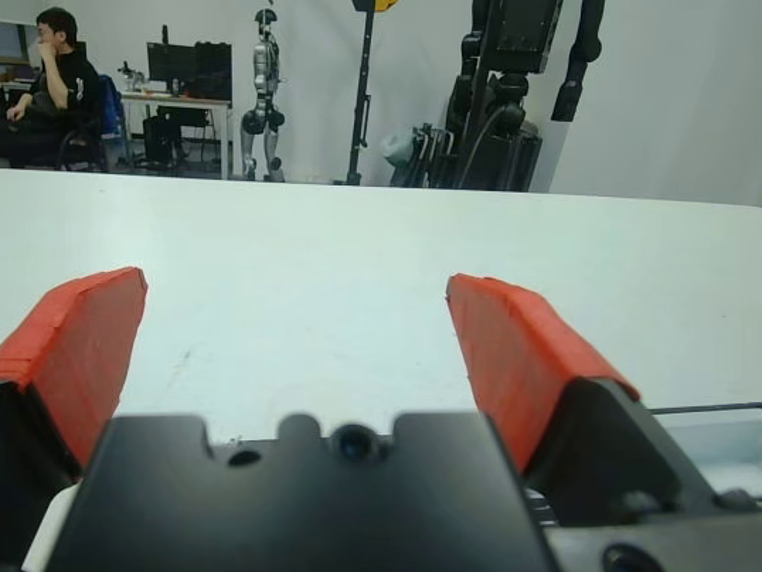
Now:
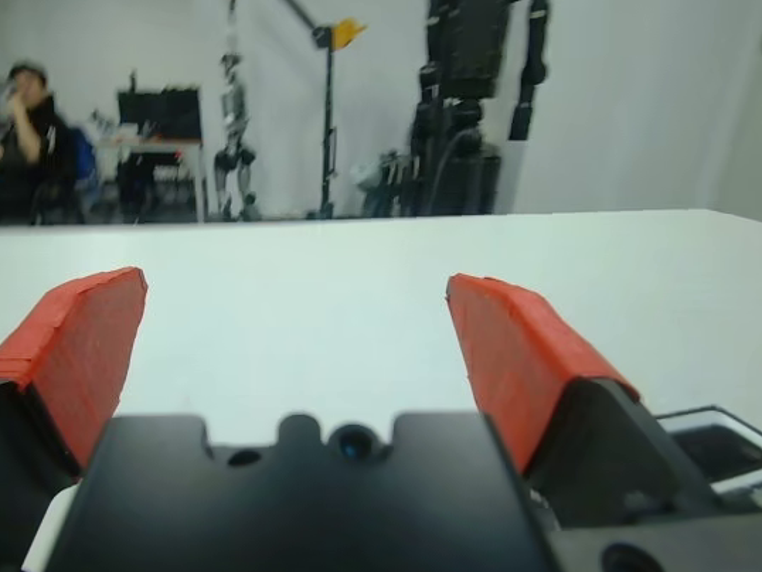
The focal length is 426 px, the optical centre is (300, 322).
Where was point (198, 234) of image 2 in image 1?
[221, 195]
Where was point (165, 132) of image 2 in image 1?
[194, 90]
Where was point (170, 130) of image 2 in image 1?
[199, 88]
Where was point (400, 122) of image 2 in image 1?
[437, 94]
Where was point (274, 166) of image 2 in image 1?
[302, 131]
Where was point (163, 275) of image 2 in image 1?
[180, 235]
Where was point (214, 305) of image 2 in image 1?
[231, 265]
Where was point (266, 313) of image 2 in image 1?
[283, 277]
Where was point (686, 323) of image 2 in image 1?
[721, 321]
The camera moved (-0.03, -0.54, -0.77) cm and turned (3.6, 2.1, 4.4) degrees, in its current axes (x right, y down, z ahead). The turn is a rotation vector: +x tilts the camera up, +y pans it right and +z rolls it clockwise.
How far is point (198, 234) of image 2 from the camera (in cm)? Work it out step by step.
Match in image 1: (221, 195)
Lens distortion: small
Without the rotation = (221, 195) rotated by (-3.6, -2.1, -4.4) degrees = (198, 230)
Parallax in y = 230 − 234 = -4 px, too small to triangulate
Estimated depth ≈ 64.0 cm
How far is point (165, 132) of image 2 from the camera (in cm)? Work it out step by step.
Match in image 1: (194, 90)
Lens distortion: small
Without the rotation = (194, 90) rotated by (-3.6, -2.1, -4.4) degrees = (165, 130)
Parallax in y = 130 − 132 = -2 px, too small to triangulate
Estimated depth ≈ 283.9 cm
